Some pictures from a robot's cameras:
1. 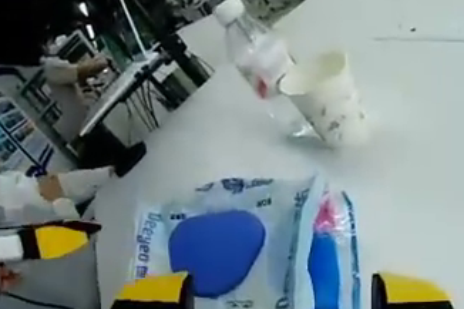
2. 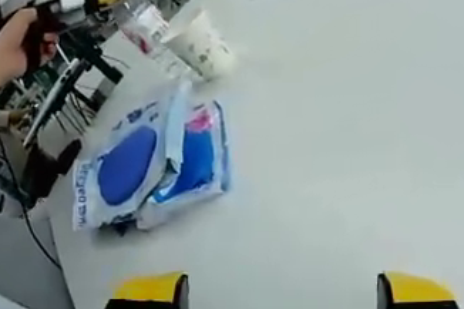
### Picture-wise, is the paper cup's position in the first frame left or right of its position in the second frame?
right

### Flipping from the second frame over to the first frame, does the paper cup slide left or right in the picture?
right

